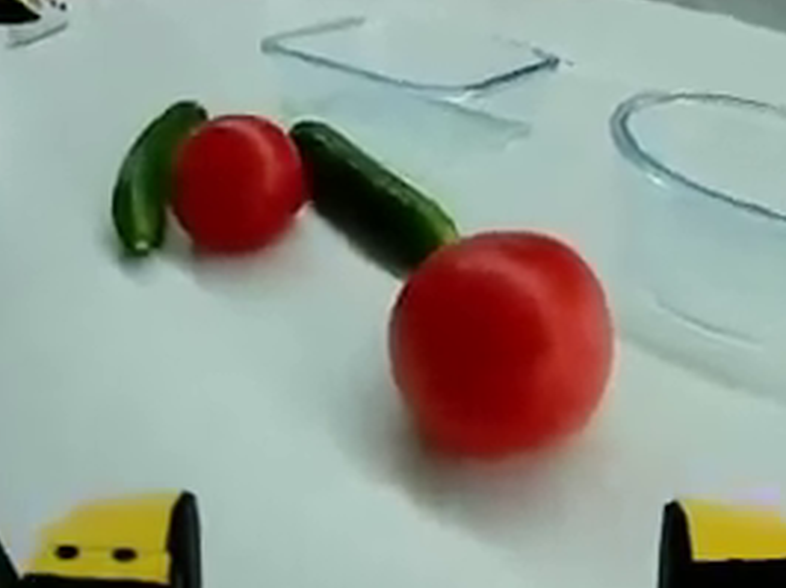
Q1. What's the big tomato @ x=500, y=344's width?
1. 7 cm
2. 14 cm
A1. 1

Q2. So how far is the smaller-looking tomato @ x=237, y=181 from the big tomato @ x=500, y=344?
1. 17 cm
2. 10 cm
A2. 1

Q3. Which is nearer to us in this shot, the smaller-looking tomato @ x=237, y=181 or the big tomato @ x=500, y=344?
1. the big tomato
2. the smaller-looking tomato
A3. 1

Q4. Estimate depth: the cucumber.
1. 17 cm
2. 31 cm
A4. 2

